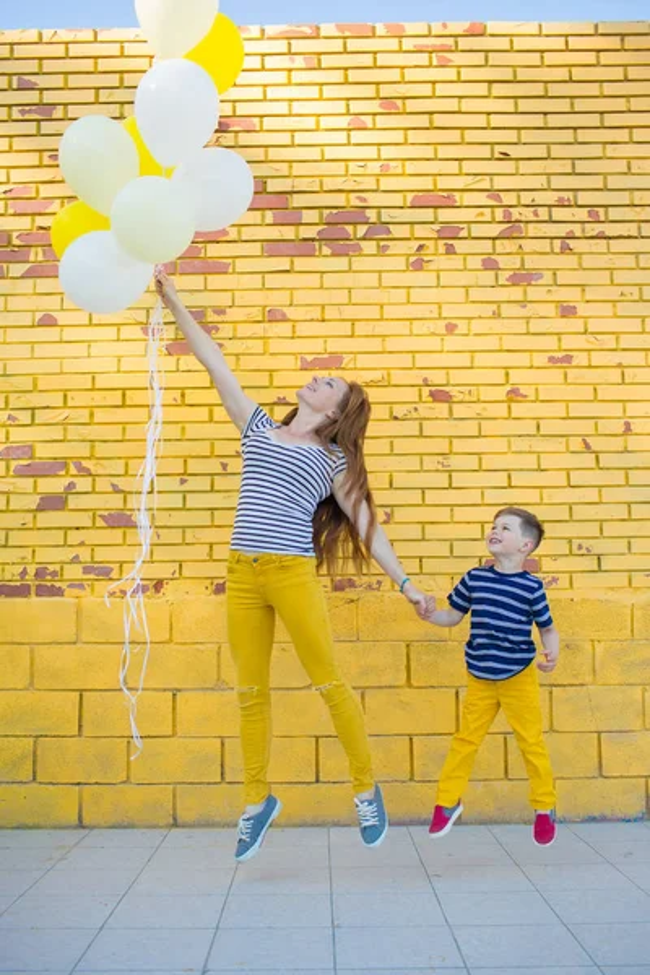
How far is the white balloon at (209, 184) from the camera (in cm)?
299.6
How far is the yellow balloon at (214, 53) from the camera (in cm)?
315.0
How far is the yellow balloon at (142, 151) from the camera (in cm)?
307.2
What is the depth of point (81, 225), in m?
3.11
